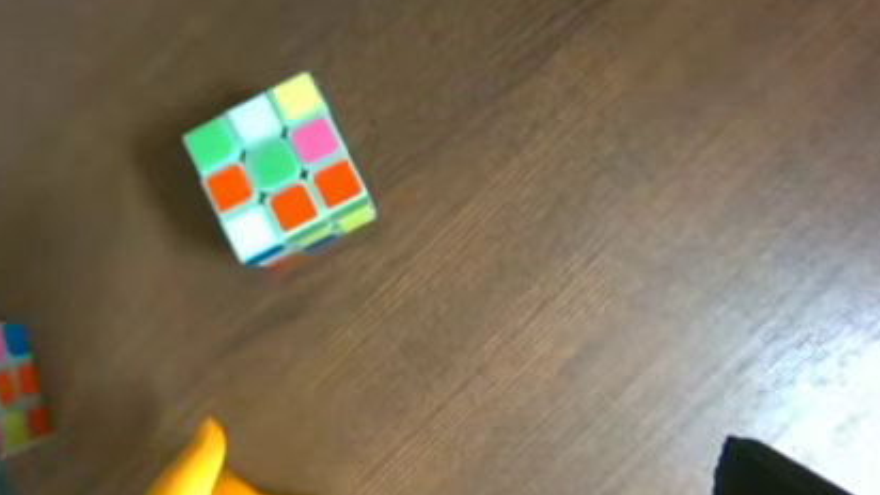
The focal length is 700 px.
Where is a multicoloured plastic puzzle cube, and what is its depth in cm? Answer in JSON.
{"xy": [289, 197], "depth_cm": 26.5}
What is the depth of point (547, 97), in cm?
31.9
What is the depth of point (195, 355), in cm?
31.9
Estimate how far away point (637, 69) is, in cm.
31.7
